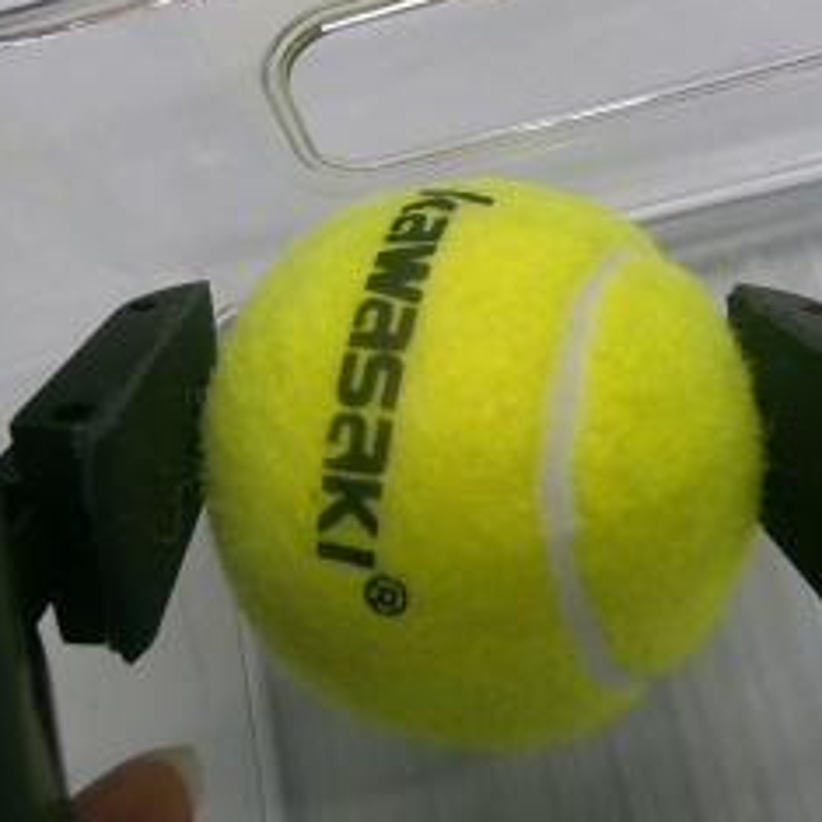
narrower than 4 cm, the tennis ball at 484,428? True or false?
false
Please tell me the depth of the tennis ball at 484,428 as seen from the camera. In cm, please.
8 cm
